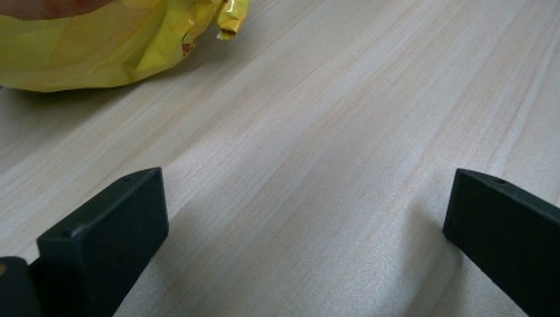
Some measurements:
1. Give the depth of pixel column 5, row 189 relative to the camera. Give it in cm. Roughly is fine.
approx. 11 cm
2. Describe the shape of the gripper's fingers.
Blocky, with angled edges
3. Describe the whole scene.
A pale surface with a streaky wood-grain pattern fills most of the view. Two dark gripper fingers reach in from the lower left and lower right, with empty surface between them. Part of a shiny, crumpled yellow package with a reddish area is visible at the top left.
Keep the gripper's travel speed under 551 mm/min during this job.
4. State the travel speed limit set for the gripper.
551 mm/min
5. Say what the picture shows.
The picture shows two dark gripper fingers over a light wood-grain surface, with a crumpled yellow package partly in view at the top left.
